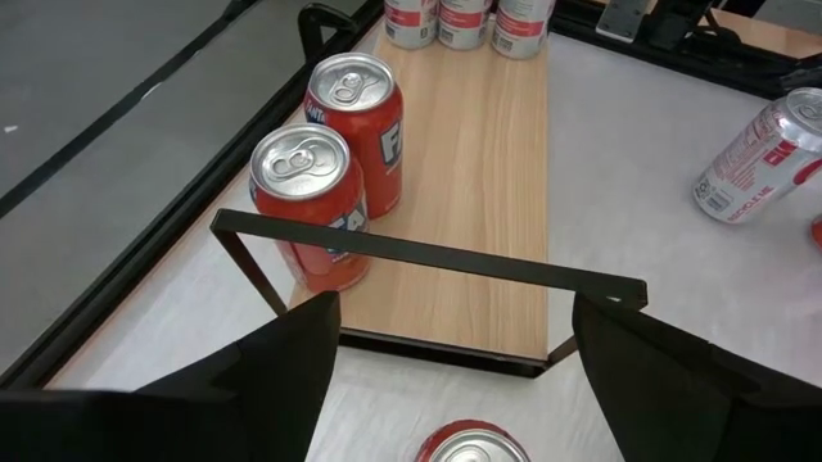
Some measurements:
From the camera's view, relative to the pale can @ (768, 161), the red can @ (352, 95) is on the left.
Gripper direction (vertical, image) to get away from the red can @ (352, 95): down.
